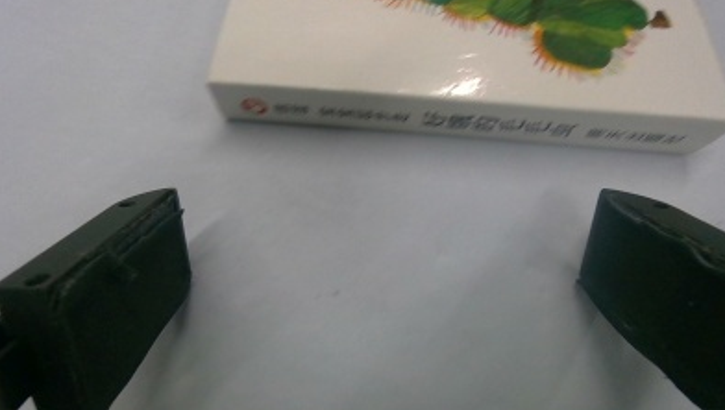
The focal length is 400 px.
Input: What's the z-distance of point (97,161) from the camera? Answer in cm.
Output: approximately 10.4cm
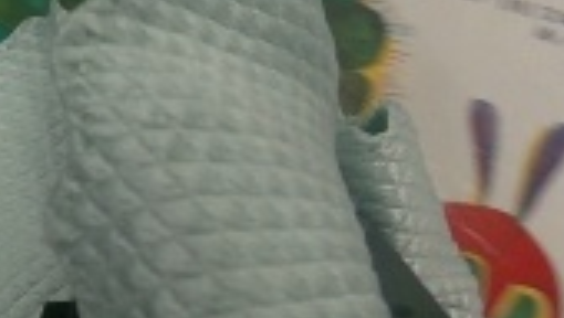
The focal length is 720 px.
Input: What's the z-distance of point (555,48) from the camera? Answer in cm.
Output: approximately 15.1cm
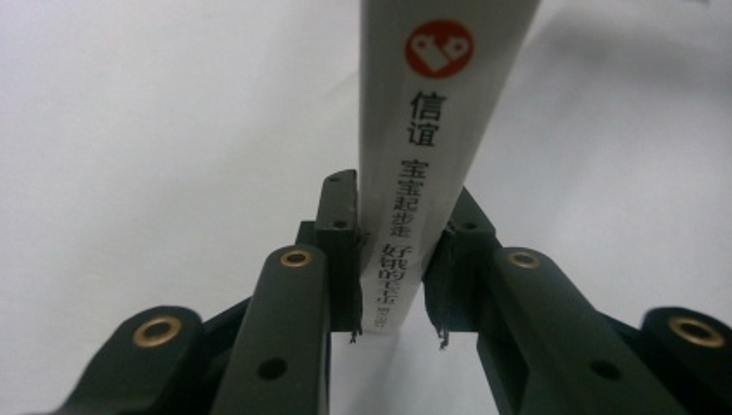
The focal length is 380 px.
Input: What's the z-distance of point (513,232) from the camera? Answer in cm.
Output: approximately 16.5cm
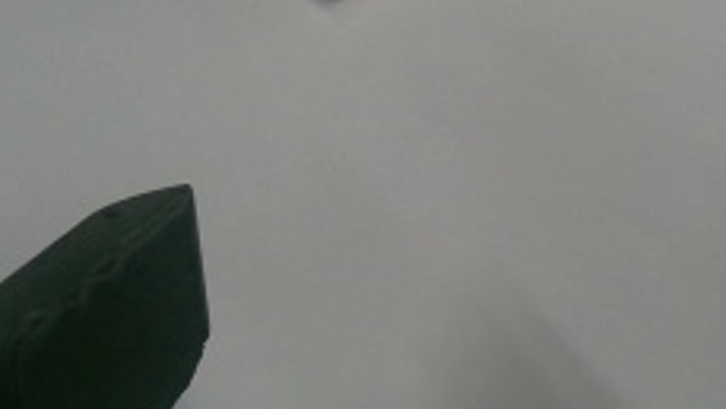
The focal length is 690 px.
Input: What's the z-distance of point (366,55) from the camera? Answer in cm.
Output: approximately 19.7cm
